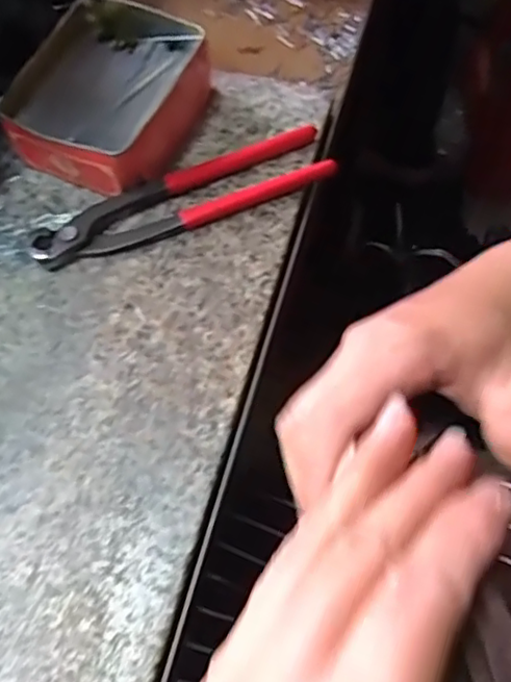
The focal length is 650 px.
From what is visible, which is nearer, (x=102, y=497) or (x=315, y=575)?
(x=315, y=575)

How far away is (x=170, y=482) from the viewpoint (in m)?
0.347

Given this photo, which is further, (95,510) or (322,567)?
(95,510)

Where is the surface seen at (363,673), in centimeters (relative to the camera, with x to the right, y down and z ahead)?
(2.1, 6.4, 12.7)

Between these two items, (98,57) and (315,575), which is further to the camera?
(98,57)

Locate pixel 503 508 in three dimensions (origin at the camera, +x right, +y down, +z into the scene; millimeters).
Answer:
(59, 40, 157)

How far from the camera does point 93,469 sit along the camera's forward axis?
352 mm

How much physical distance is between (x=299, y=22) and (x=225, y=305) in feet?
0.879

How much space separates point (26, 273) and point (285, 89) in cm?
21.8

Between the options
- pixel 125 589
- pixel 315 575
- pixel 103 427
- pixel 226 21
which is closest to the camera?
pixel 315 575

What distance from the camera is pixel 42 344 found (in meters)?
0.384

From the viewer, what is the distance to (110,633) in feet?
1.043

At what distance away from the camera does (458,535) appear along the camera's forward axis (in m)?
0.148

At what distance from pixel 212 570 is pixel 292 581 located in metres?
0.355

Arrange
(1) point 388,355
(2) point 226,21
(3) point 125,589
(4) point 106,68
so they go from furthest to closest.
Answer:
1. (2) point 226,21
2. (4) point 106,68
3. (3) point 125,589
4. (1) point 388,355

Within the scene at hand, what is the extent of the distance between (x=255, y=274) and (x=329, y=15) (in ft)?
0.842

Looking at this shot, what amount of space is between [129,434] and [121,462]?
0.63 inches

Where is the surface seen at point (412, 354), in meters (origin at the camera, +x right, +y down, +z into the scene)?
(0.052, 0.005, 0.219)

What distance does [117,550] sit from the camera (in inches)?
13.18

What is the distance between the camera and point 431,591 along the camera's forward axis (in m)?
0.135

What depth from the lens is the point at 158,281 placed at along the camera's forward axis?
399 mm

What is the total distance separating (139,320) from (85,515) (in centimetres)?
11.5

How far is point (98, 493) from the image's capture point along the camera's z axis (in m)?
0.347
